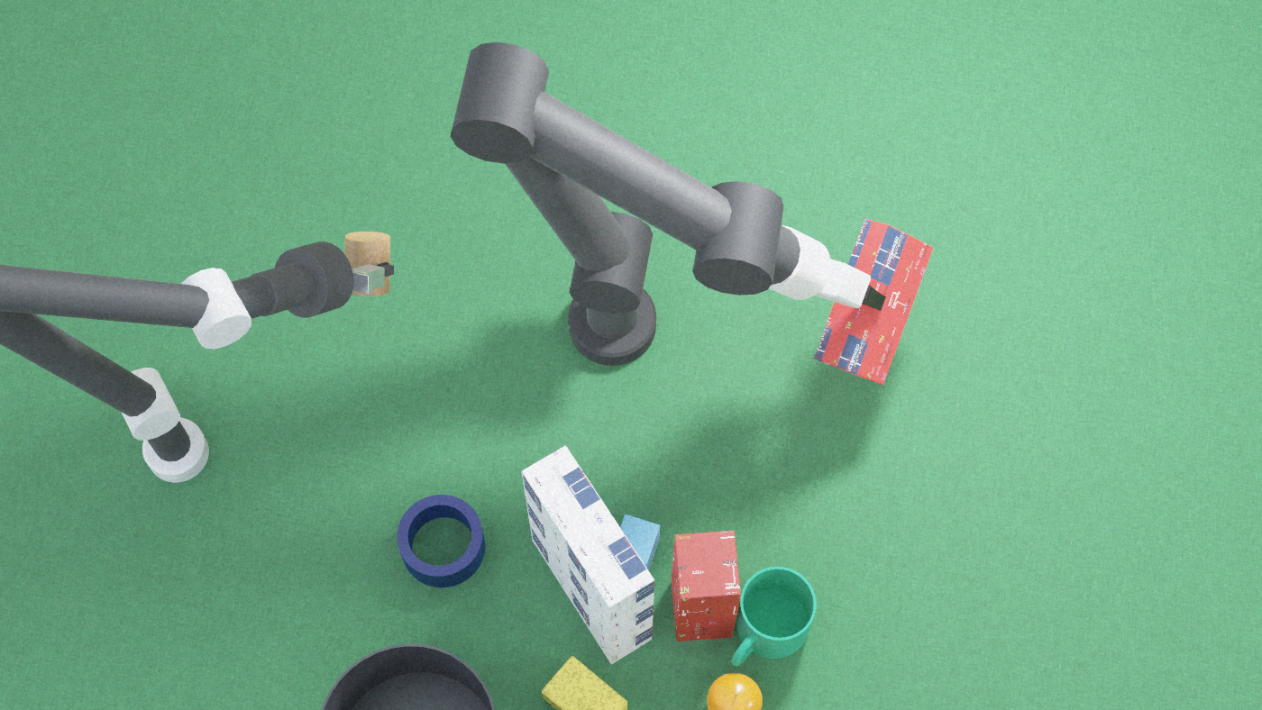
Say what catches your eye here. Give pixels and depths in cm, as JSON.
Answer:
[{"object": "mug", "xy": [774, 614], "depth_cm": 218.1}]

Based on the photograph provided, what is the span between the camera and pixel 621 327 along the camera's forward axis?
7.430ft

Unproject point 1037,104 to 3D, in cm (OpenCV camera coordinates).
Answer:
(55.1, -34.0, 246.8)

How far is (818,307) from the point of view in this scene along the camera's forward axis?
2.35 meters

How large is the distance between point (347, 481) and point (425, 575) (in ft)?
0.58

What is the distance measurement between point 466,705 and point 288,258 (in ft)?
1.85

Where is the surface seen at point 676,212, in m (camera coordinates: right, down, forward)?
(0.047, -0.149, 1.895)

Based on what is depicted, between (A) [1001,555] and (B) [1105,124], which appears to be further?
(B) [1105,124]

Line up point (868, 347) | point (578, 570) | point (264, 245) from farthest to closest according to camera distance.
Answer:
point (264, 245), point (868, 347), point (578, 570)

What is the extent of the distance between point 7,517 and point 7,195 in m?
0.45

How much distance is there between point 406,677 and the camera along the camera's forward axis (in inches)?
84.65

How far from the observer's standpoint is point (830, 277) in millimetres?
2019

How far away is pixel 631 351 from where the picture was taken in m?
2.29

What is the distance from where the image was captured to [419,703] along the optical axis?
2138mm

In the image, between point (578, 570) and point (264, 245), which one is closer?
point (578, 570)

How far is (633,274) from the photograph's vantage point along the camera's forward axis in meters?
2.13

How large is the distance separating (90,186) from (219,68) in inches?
9.48

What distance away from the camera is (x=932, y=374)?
2.31 meters
